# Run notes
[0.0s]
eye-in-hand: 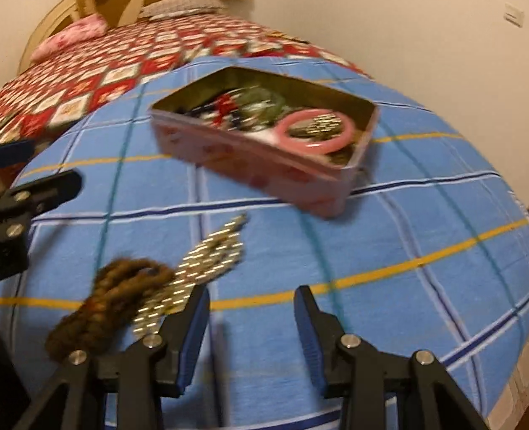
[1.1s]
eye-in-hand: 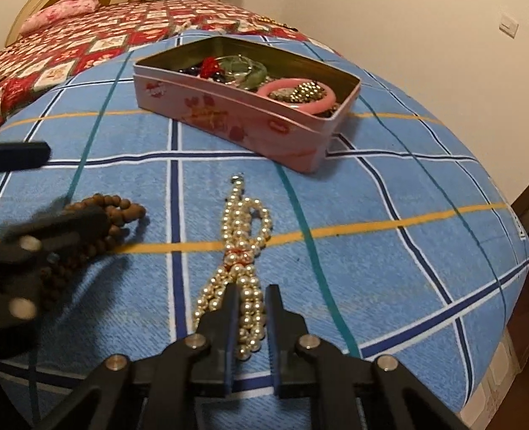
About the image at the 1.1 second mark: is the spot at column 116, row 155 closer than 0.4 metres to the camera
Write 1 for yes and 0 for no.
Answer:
1
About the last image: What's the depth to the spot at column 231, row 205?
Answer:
0.16 metres
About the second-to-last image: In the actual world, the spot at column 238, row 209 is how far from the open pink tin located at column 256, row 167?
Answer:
0.04 metres
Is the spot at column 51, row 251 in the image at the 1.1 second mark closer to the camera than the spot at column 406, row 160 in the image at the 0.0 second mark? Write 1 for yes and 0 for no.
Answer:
1
